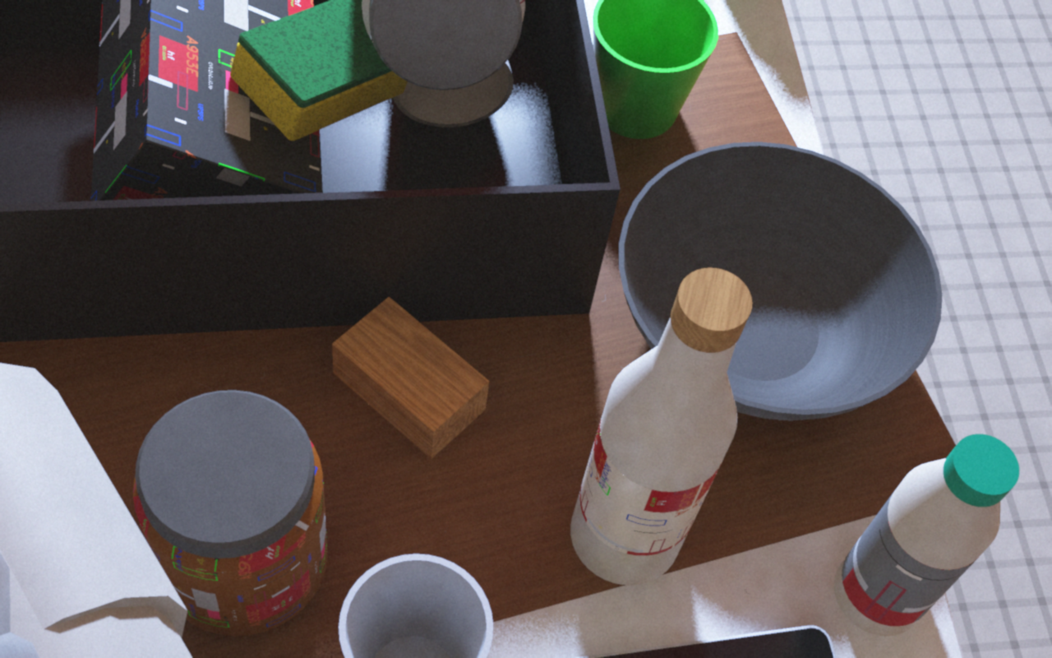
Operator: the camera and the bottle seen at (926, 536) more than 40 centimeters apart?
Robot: Yes.
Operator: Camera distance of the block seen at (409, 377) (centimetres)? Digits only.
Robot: 75
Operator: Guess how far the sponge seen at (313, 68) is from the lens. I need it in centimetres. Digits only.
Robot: 75
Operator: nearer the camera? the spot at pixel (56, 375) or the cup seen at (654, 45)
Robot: spot at pixel (56, 375)
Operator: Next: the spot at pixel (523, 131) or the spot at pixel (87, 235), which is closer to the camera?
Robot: spot at pixel (87, 235)
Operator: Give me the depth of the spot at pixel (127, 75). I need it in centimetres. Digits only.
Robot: 76
